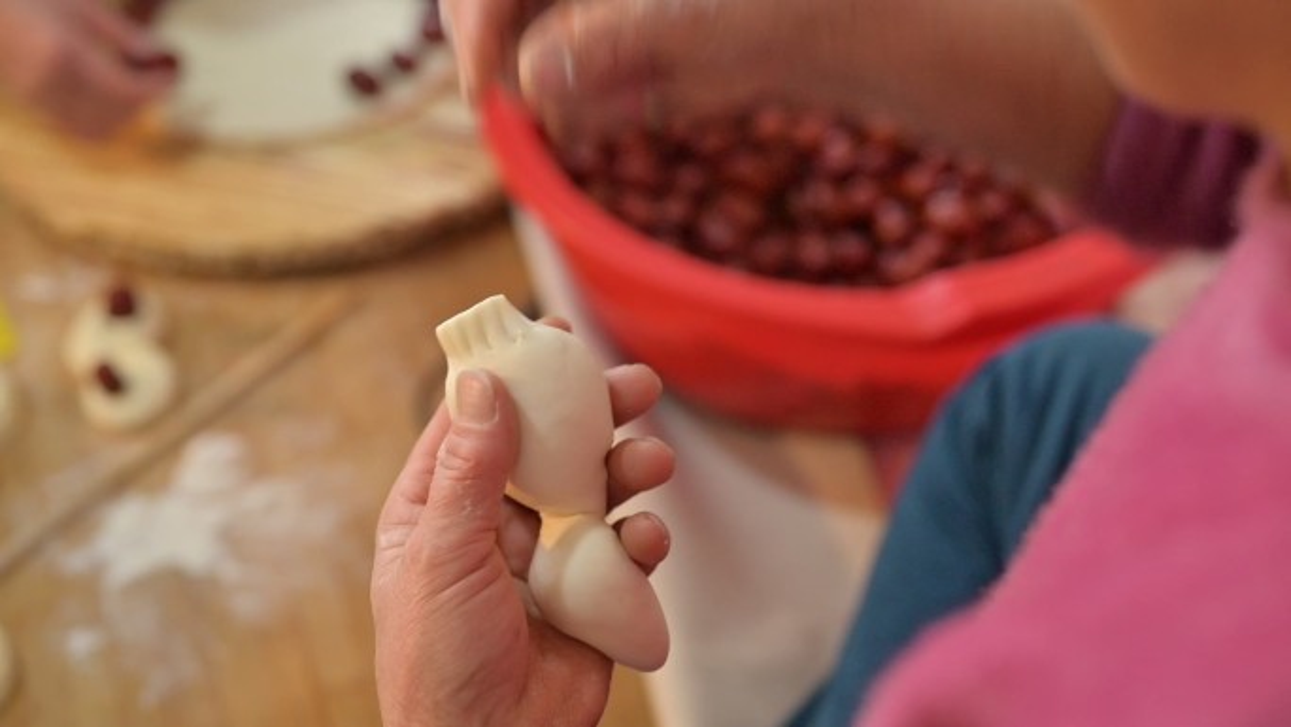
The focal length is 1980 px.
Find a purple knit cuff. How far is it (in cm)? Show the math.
Position in the image: (1171, 178)
Opposite edges: (1099, 176), (1240, 178)
Apparent size = √((1240 − 1099)² + (178 − 176)²) = 141 px
Real size ≈ 7.7 cm
Distance from the camera = focal length × real size / apparent size = 1980 × 7.7 / 141 = 108.1 cm
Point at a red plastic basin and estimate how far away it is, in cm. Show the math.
Position in the image: (795, 320)
Opposite edges: (512, 195), (1101, 308)
Apparent size = √((1101 − 512)² + (308 − 195)²) = 600 px
Real size ≈ 35.3 cm
Distance from the camera = focal length × real size / apparent size = 1980 × 35.3 / 600 = 116.5 cm
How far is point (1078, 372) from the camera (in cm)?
103.2
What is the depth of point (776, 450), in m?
1.257
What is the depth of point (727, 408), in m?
1.259
